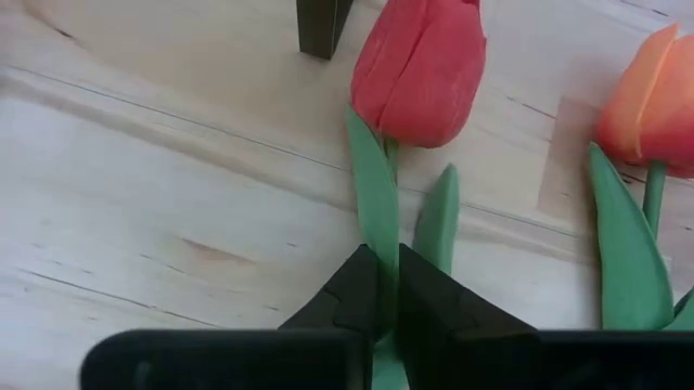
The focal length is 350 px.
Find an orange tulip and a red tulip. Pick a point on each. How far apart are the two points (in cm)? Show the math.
Orange tulip: pixel (646, 120), depth ≈ 9.7 cm
Red tulip: pixel (420, 64), depth ≈ 8.6 cm
Gap in the image plane ≈ 6.7 cm
Depth gap = 9.7 - 8.6 = 1.1 cm
Straight-line distance = √(gap in the image plane² + depth gap²) = √(6.7² + 1.1²) = 6.8 cm
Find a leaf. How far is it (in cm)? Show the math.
Pixel: (437, 223)
Edge pixels: (420, 215), (457, 220)
Span in pixels = √((457 - 420)² + (220 - 215)²) = 37 px
Real span ≈ 1.1 cm
Distance from the camera = focal length · real span / span in pixels = 350 · 1.1 / 37 = 10.4 cm
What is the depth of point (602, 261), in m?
0.108
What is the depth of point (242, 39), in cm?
10.7
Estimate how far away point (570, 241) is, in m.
0.110
